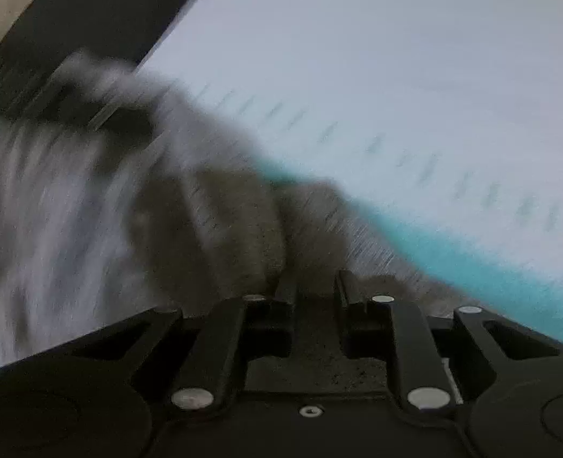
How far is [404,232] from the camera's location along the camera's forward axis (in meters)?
0.178

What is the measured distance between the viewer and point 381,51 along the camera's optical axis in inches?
9.75

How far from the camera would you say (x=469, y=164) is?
7.46 inches

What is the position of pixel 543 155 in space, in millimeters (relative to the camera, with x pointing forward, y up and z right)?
(182, 38, 141)

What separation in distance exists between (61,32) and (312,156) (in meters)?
0.328

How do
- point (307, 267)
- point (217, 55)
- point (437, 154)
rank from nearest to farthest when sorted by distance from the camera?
point (307, 267), point (437, 154), point (217, 55)

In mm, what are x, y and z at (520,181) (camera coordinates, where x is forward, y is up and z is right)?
(178, 23, 121)

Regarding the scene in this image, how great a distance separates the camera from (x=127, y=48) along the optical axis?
313 mm

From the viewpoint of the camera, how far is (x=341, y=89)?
0.769 feet

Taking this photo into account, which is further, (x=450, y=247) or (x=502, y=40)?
(x=502, y=40)

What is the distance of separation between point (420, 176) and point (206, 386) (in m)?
0.159

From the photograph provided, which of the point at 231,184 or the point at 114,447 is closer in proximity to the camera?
the point at 114,447

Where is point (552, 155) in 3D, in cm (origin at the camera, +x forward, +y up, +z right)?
(18.1, 3.8, 14.7)

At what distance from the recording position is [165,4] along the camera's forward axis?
34.4cm

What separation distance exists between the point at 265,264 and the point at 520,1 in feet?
1.011

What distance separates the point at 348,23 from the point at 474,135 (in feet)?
0.454

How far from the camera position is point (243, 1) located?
0.321 metres

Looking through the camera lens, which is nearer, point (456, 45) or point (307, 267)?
point (307, 267)

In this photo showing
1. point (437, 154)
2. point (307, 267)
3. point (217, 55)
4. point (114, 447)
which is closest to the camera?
point (114, 447)

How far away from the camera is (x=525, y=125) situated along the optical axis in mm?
194

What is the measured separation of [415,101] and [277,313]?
0.557 feet

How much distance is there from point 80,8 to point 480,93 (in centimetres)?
40.4

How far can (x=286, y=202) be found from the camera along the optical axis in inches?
6.51
